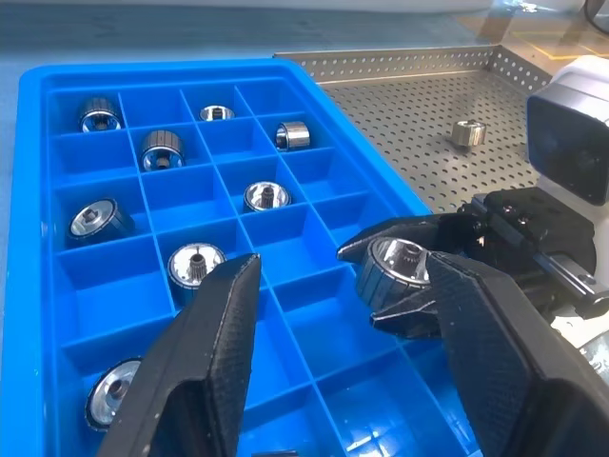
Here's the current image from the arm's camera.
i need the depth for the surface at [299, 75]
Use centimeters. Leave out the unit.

35.7

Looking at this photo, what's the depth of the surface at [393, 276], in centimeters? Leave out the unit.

15.2

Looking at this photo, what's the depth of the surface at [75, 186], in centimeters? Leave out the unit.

23.6

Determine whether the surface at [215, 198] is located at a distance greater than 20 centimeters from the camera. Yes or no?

Yes.

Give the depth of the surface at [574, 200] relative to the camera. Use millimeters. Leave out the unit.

166

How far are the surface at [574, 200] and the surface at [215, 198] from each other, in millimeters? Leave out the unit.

222

